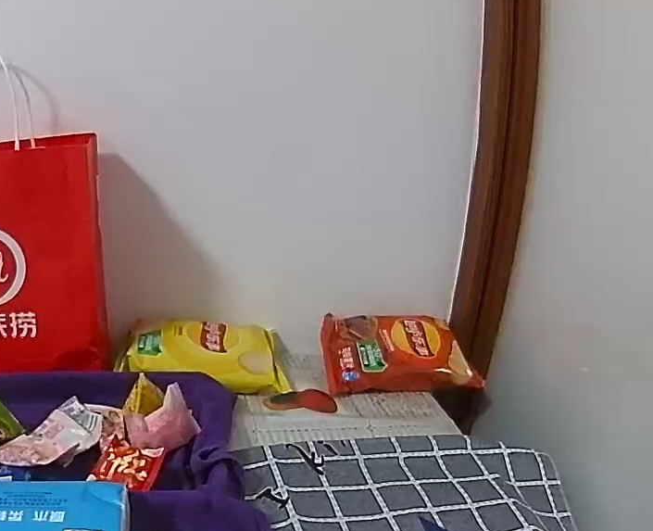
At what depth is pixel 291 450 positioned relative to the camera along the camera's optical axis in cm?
49.8

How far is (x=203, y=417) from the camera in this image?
1.650 ft

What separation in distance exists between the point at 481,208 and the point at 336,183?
189 millimetres

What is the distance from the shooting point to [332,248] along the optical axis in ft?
2.332

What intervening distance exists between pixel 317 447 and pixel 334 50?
437mm

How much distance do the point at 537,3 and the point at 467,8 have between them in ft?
0.298

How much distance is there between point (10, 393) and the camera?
0.512 metres

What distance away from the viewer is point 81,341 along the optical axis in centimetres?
53.3

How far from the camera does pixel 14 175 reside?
18.54 inches

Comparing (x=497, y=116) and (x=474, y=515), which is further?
(x=497, y=116)

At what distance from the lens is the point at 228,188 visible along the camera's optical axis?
651mm

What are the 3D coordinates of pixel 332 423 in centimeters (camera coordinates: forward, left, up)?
(57.3, -0.8, -16.1)

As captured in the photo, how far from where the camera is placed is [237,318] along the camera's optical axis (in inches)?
27.58

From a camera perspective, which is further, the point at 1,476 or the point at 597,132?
the point at 597,132

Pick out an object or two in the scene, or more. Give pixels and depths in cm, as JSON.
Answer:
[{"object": "yellow chip bag", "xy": [207, 351], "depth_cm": 60.6}, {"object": "orange chip bag", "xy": [397, 351], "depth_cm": 67.5}]

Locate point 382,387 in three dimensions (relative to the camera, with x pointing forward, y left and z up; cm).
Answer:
(65.5, -6.6, -13.9)

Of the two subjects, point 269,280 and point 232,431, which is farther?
point 269,280

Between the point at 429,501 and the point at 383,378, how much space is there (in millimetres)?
202
